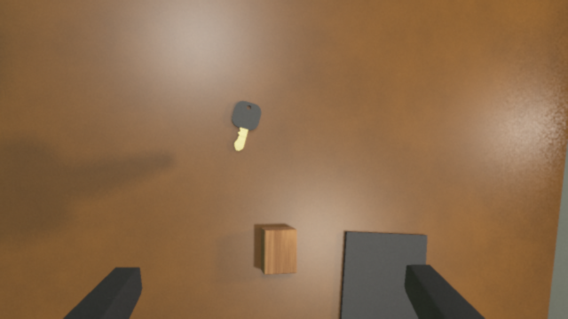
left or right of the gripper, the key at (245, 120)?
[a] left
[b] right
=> a
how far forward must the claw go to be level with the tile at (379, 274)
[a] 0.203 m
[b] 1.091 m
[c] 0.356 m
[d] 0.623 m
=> a
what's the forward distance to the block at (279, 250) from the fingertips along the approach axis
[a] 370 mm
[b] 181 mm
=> b
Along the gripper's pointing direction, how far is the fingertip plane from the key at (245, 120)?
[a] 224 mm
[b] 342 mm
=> a
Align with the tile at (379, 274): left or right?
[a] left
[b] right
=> b
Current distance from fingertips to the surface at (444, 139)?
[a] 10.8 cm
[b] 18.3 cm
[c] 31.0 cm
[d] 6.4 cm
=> c
